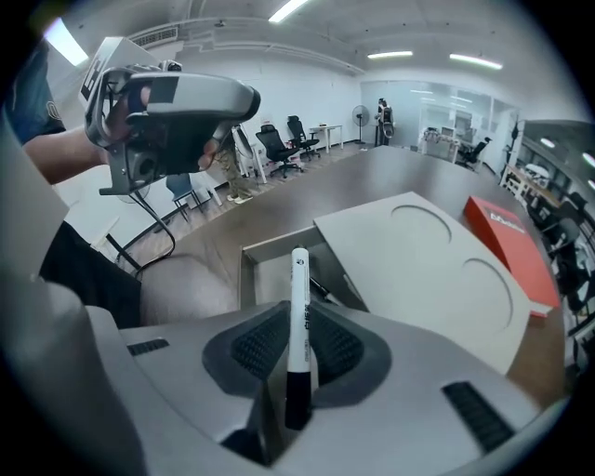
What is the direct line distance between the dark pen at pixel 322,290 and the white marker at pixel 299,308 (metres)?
0.05 metres
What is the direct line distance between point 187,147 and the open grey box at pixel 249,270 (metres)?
0.15 metres
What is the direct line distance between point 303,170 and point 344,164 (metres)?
2.61 metres
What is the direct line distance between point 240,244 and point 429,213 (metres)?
0.30 metres
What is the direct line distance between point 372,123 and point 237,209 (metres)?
5.88 metres
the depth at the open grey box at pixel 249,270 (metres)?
0.17 metres
